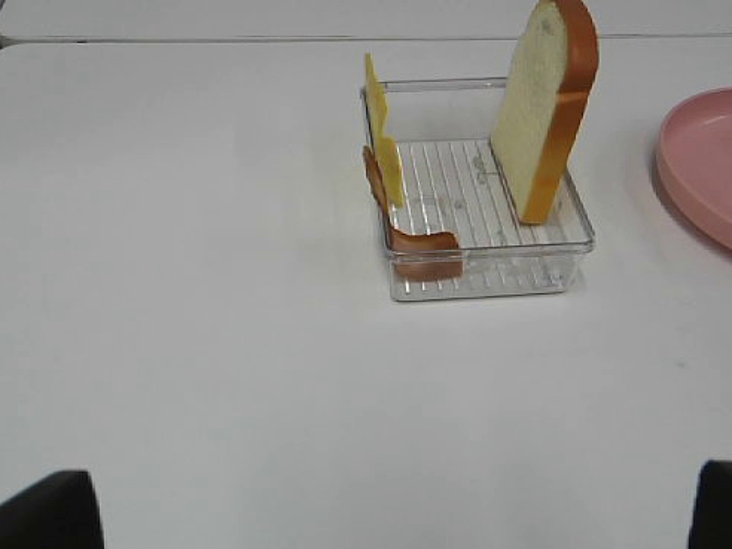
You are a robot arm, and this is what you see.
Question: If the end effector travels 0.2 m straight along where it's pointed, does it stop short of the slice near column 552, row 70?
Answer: Yes

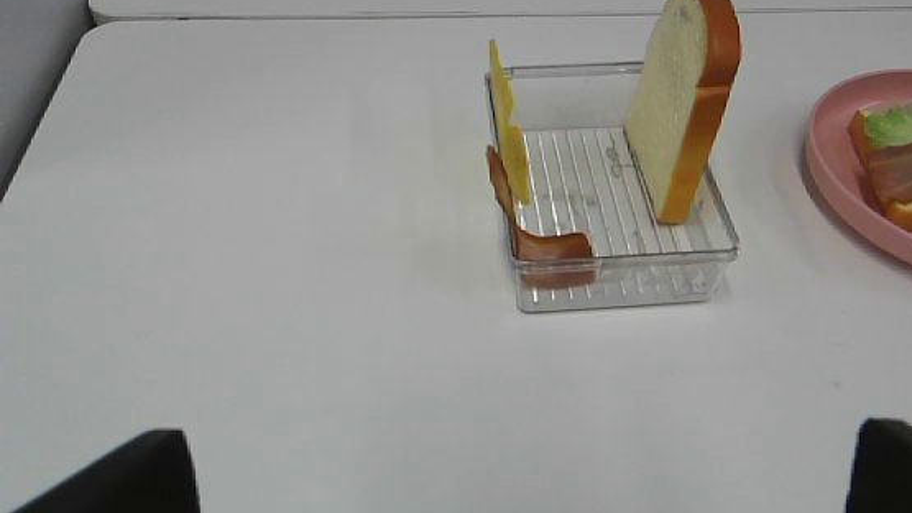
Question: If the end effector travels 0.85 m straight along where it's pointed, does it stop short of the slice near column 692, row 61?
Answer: No

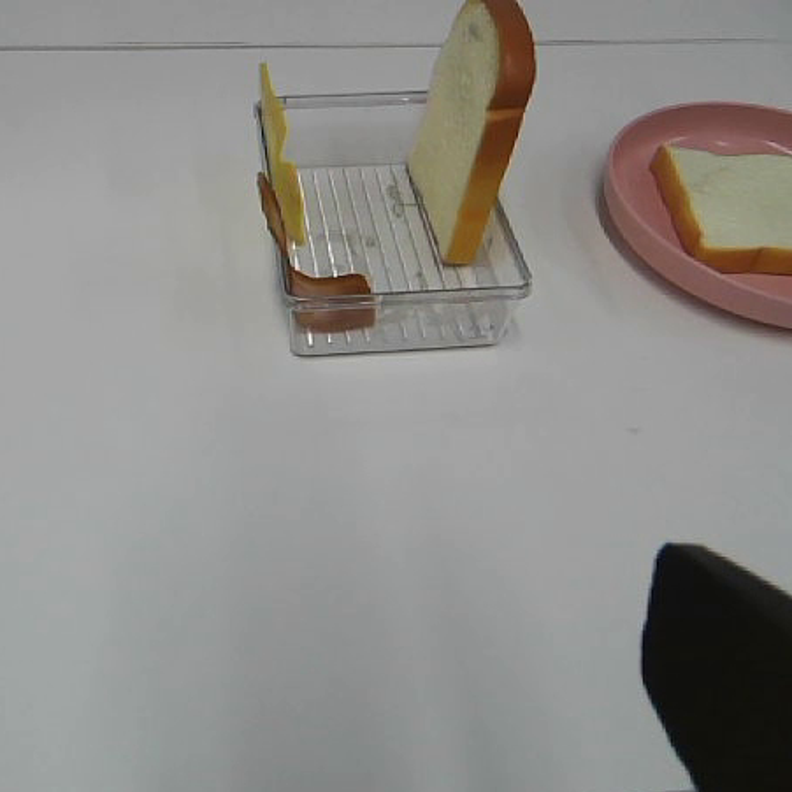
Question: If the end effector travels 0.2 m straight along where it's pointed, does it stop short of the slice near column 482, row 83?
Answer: Yes

